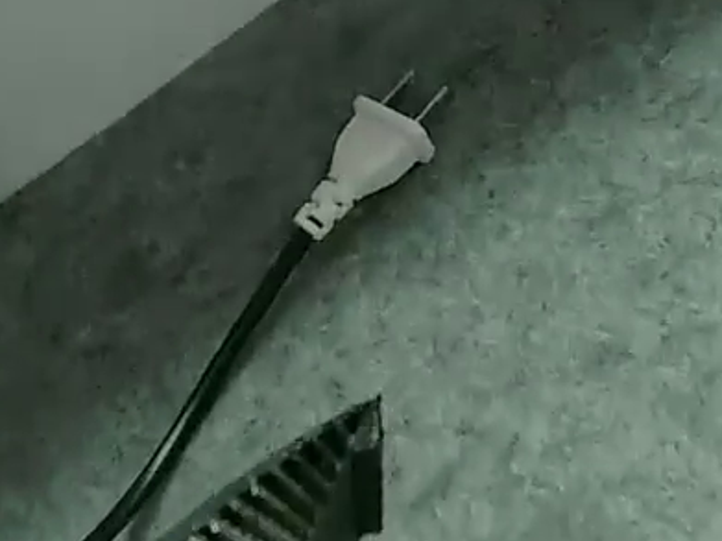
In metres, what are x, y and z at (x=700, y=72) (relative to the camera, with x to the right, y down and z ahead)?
(0.079, -0.046, 0.191)

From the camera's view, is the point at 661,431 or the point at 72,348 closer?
the point at 661,431

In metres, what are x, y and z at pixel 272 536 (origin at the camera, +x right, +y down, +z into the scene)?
(-0.010, 0.031, 0.097)

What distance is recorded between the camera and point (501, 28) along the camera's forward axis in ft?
0.719

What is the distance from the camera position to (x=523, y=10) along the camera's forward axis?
8.60 inches

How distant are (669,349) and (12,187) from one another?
21.7cm

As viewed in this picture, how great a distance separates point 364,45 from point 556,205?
7.8 cm

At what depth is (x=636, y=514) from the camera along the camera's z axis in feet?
0.521

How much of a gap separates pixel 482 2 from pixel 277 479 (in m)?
0.160

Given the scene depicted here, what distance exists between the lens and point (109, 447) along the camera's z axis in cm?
21.7

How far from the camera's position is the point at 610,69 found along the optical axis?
20.1cm

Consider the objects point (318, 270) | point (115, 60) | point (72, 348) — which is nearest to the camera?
point (318, 270)

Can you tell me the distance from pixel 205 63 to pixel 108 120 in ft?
0.140

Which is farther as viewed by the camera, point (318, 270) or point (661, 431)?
point (318, 270)

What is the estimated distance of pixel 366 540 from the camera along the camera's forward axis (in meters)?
0.179

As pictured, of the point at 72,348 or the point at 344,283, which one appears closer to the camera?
the point at 344,283

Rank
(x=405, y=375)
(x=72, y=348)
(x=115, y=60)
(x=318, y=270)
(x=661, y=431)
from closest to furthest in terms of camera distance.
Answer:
(x=661, y=431) → (x=405, y=375) → (x=318, y=270) → (x=72, y=348) → (x=115, y=60)

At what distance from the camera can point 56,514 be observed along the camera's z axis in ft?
0.707

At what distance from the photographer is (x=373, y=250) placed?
20.8 centimetres

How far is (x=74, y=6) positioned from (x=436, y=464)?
0.169 meters

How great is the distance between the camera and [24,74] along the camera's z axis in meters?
0.260

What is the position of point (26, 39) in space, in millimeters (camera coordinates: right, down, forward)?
(-96, -67, 252)

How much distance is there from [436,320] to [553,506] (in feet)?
0.164
